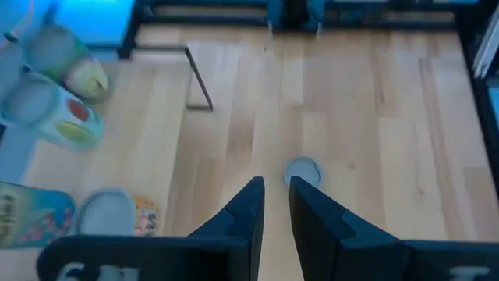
(1) Please say distance from gripper finger tip until the teal can.
(A) 6.9in
(B) 17.5in
(C) 11.0in
(D) 27.9in
Solution: (C) 11.0in
